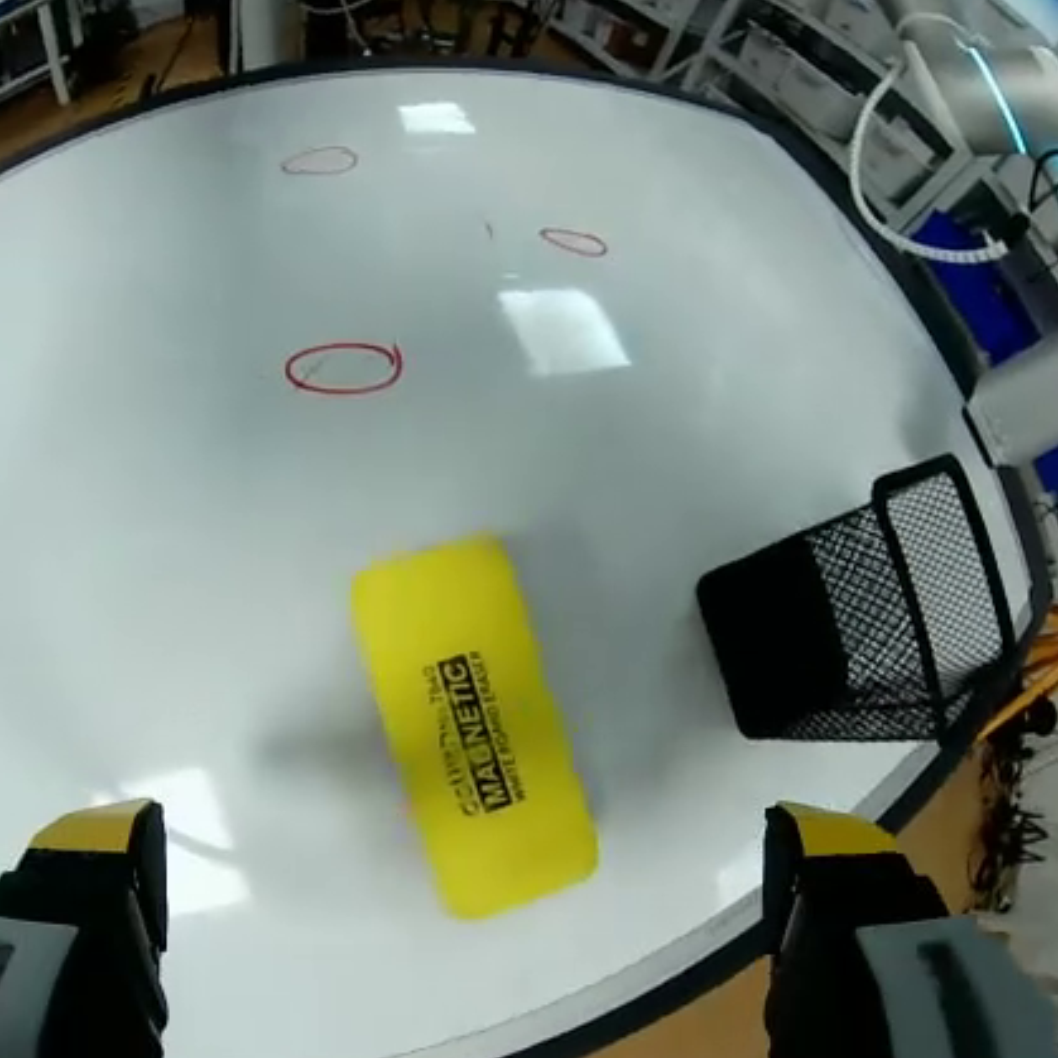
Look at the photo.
Input: In this picture, how far from the camera is the yellow rectangular whiteboard eraser at 478,736? Roughly is fine.
Output: Roughly 15cm from the viewpoint.
Input: Find the true width of the yellow rectangular whiteboard eraser at 478,736. Roughly is fine.
Output: Best guess: 5cm.
